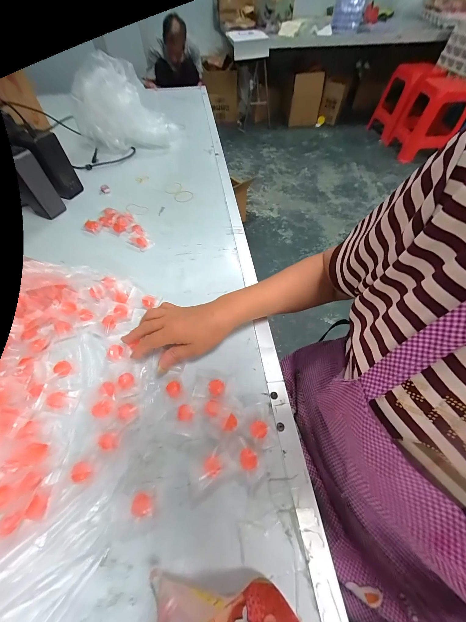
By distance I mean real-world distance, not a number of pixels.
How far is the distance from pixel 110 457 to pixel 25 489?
84 mm

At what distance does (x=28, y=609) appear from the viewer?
206 millimetres

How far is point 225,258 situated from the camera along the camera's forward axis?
481 mm

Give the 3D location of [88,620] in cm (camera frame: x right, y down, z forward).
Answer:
(-13.0, 27.7, 21.3)

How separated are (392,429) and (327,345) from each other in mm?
219

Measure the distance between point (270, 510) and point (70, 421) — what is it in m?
0.27

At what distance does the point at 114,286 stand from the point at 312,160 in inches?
107.21

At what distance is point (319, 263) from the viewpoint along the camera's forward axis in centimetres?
37.0

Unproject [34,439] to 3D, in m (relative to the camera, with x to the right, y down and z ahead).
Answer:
(-0.239, 0.154, 0.287)

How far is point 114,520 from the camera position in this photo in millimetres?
251

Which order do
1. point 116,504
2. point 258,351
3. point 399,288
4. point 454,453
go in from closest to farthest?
point 454,453 → point 399,288 → point 116,504 → point 258,351

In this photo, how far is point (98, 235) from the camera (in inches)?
20.25

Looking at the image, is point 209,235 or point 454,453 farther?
point 209,235

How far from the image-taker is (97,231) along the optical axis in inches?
20.46

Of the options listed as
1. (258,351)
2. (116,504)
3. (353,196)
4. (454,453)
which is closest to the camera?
(454,453)

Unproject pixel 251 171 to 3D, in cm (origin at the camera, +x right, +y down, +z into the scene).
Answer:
(18.9, -143.5, 244.1)

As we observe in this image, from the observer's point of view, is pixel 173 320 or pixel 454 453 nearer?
pixel 454 453

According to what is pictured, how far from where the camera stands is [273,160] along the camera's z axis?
7.879 ft

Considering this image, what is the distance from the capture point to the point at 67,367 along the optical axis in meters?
0.34

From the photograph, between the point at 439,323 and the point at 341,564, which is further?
the point at 341,564

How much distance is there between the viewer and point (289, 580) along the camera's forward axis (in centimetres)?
22.7

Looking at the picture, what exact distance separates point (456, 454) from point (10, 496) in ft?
1.32

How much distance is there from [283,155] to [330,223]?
1.30 m
